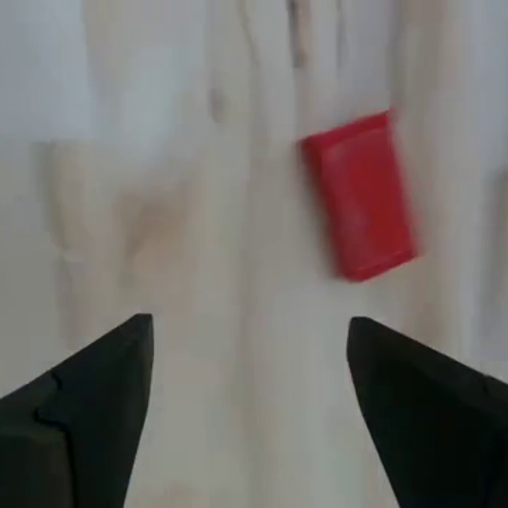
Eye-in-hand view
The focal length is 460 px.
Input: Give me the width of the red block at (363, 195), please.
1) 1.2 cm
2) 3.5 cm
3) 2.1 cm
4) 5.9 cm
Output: 2
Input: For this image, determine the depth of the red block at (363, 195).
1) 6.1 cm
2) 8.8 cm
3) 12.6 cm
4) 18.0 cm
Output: 4
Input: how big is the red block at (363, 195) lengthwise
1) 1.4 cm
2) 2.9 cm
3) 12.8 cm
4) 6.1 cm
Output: 4
